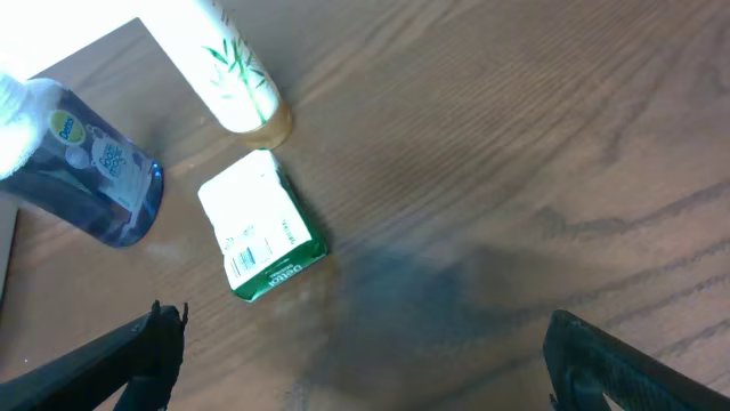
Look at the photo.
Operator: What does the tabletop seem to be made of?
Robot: It seems to be made of wood, with a visible grain.
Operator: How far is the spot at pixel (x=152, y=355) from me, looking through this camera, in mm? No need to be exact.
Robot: Approx. 83 mm
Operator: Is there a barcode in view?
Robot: Yes, there is a barcode on the green and white packet.
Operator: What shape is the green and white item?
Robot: A rectangular box shape
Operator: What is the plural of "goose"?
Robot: Geese
